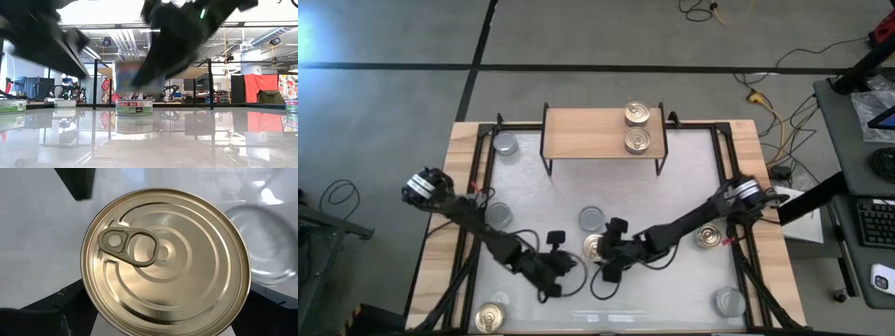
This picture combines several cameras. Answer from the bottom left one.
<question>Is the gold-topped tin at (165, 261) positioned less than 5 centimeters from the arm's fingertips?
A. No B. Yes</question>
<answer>B. Yes</answer>
